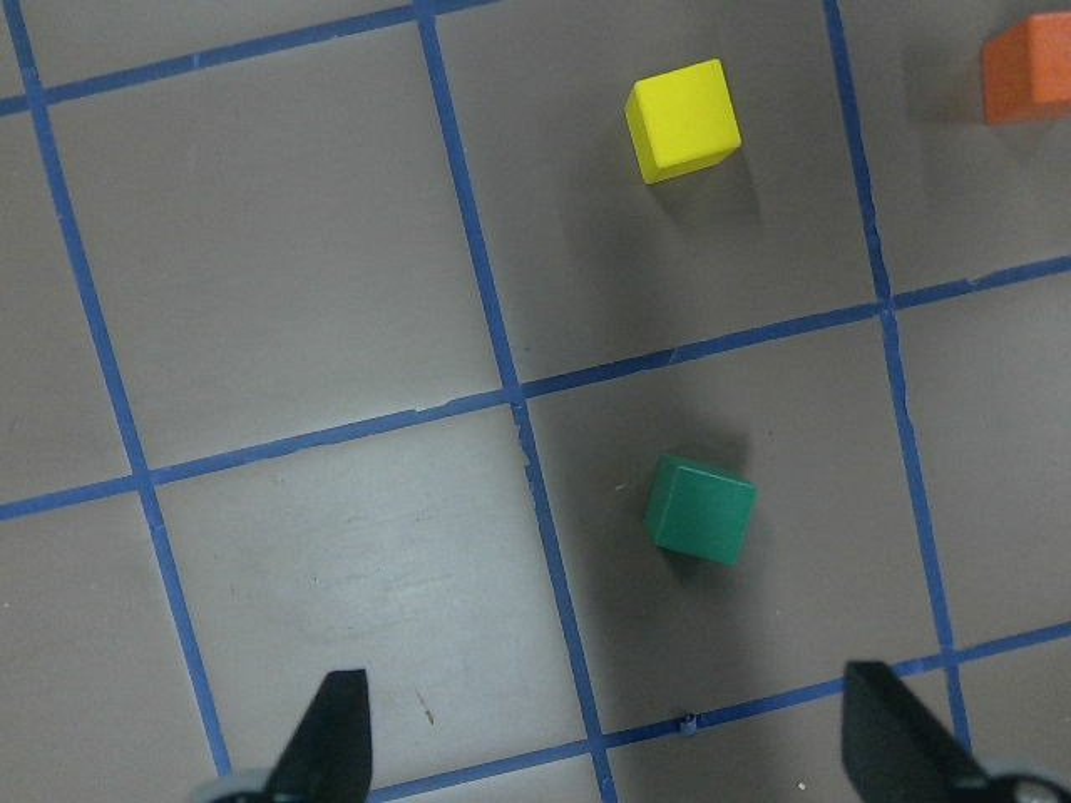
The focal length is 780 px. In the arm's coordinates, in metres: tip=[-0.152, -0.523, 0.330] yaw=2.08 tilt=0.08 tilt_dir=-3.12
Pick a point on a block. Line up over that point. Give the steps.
Block: pixel (700, 506)
Going straight down, the gripper lands at: (545, 471)
Gap right in the image ≈ 0.088 m
Gap up in the image ≈ -0.016 m
Image right, in the arm's axes = (cos(yaw), sin(yaw)) = (cos(2.08), sin(2.08)) = (-0.487, 0.873)
Image up, in the arm's axes = (-sin(yaw), cos(yaw)) = (-0.873, -0.487)
Move = gap right × image right + gap up × image up = 0.088 × (-0.487, 0.873) + (-0.016) × (-0.873, -0.487) = (-0.029, 0.085) m
Goal = tip + move = (-0.152, -0.523) + (-0.029, 0.085) = (-0.181, -0.438) m
Length of the move = √((-0.029)² + 0.085²) = 0.090 m
Lined up already (within 0.02 m)? 0.090 ≥ 0.02, so no
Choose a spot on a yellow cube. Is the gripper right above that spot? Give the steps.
Yellow cube: pixel (678, 112)
Going straight down, the gripper lands at: (545, 471)
Gap right in the image ≈ 0.076 m
Gap up in the image ≈ 0.205 m
Image right, in the arm's axes = (cos(yaw), sin(yaw)) = (cos(2.08), sin(2.08)) = (-0.487, 0.873)
Image up, in the arm's axes = (-sin(yaw), cos(yaw)) = (-0.873, -0.487)
Move = gap right × image right + gap up × image up = 0.076 × (-0.487, 0.873) + 0.205 × (-0.873, -0.487) = (-0.216, -0.033) m
Goal = tip + move = (-0.152, -0.523) + (-0.216, -0.033) = (-0.368, -0.556) m
Length of the move = √((-0.216)² + (-0.033)²) = 0.219 m
Lined up (within 0.02 m)? 0.219 ≥ 0.02, so no
